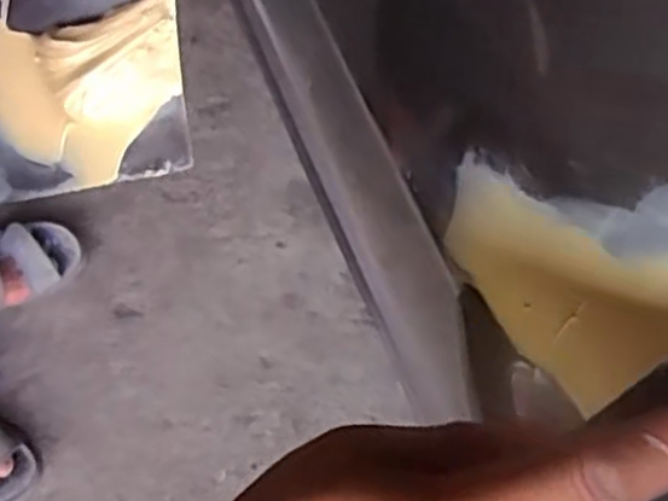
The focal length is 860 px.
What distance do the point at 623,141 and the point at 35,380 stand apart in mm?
1003

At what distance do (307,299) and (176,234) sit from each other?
201 mm

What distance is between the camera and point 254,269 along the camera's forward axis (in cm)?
118.2

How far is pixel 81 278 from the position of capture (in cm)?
115.3

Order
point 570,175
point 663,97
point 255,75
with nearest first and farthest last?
point 663,97 → point 570,175 → point 255,75

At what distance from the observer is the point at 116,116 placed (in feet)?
0.941

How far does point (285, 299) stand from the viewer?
46.39 inches

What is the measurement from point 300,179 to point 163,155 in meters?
0.915

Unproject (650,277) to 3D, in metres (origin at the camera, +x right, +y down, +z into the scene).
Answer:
(0.092, 0.008, 0.257)

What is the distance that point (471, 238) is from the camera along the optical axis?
1.062 feet

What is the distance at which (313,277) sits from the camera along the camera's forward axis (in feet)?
3.893

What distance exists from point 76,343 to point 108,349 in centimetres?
4.4

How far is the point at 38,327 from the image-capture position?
1133mm

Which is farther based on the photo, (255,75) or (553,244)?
(255,75)

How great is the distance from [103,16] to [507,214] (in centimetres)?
15.3

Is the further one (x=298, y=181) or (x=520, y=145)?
(x=298, y=181)

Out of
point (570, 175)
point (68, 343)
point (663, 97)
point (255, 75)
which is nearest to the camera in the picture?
point (663, 97)

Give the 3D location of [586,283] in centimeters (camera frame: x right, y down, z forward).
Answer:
(7.9, 1.0, 27.6)

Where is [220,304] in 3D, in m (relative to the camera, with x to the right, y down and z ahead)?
(-0.155, 0.074, 1.168)

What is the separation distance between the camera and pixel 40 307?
3.738 feet

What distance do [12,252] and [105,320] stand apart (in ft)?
0.495

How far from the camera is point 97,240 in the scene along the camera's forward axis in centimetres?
116.6

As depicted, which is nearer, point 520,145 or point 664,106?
point 664,106
